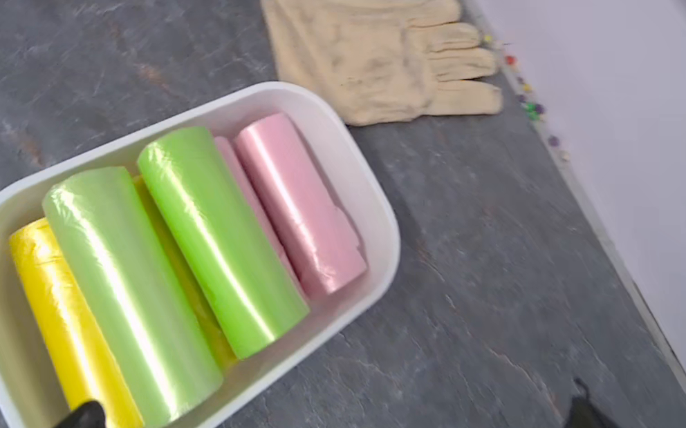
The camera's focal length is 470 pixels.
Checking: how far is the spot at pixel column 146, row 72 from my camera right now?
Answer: 36.0 cm
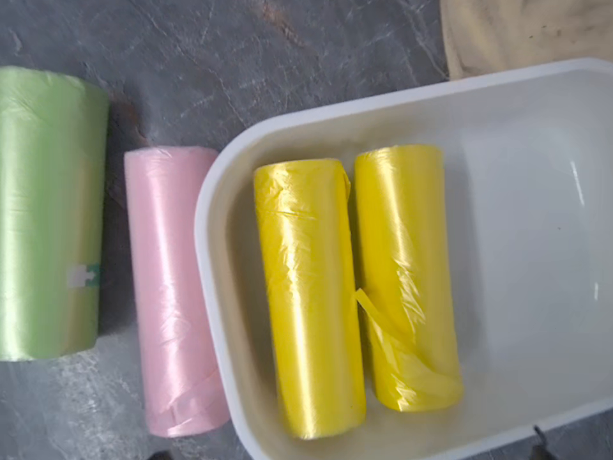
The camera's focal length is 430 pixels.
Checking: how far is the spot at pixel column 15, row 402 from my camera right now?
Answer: 24.9 cm
